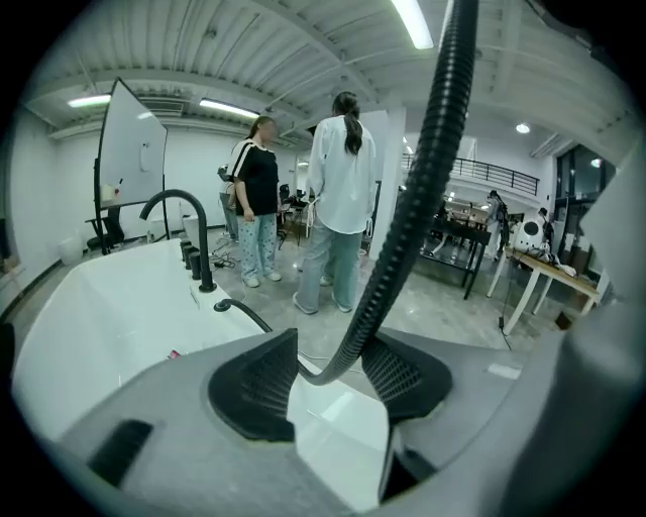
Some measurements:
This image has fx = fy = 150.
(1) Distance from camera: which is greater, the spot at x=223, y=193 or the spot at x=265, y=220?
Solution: The spot at x=223, y=193
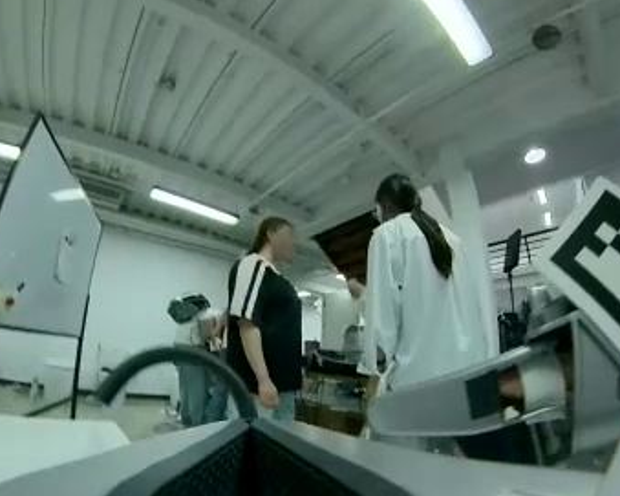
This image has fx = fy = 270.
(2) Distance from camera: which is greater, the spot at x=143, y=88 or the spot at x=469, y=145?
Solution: The spot at x=469, y=145
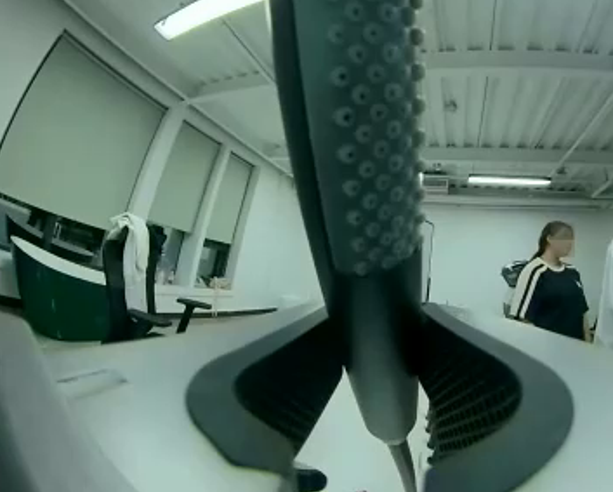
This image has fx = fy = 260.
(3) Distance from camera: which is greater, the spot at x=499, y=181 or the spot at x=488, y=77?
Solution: The spot at x=499, y=181
